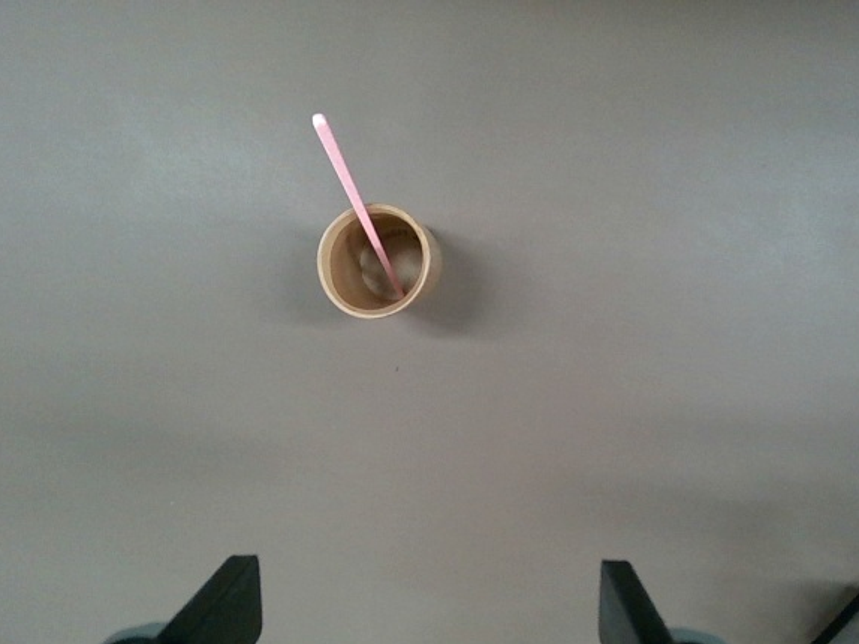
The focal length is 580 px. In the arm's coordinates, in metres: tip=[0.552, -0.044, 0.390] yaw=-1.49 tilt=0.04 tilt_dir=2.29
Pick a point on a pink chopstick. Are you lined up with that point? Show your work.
Pink chopstick: pixel (325, 134)
Where the gripper would land: (470, 366)
Error right in the image ≈ -0.079 m
Error up in the image ≈ 0.169 m
Image right, in the arm's axes = (cos(yaw), sin(yaw)) = (cos(-1.49), sin(-1.49)) = (0.081, -0.997)
Image up, in the arm's axes = (-sin(yaw), cos(yaw)) = (0.997, 0.081)
Move = error right * image right + error up * image up = -0.079 * (0.081, -0.997) + 0.169 * (0.997, 0.081) = (0.162, 0.092) m
New position = tip + move = (0.552, -0.044) + (0.162, 0.092) = (0.714, 0.048) m
Distance to move = sqrt(0.162^2 + 0.092^2) = 0.186 m
Lined up (within 0.02 m)? 0.186 >= 0.02, so no
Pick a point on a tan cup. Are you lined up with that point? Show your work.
Tan cup: pixel (355, 280)
Where the gripper would land: (470, 366)
Error right in the image ≈ -0.096 m
Error up in the image ≈ 0.083 m
Image right, in the arm's axes = (cos(yaw), sin(yaw)) = (cos(-1.49), sin(-1.49)) = (0.081, -0.997)
Image up, in the arm's axes = (-sin(yaw), cos(yaw)) = (0.997, 0.081)
Move = error right * image right + error up * image up = -0.096 * (0.081, -0.997) + 0.083 * (0.997, 0.081) = (0.075, 0.102) m
New position = tip + move = (0.552, -0.044) + (0.075, 0.102) = (0.627, 0.058) m
Distance to move = sqrt(0.075^2 + 0.102^2) = 0.127 m
Lined up (within 0.02 m)? 0.127 >= 0.02, so no
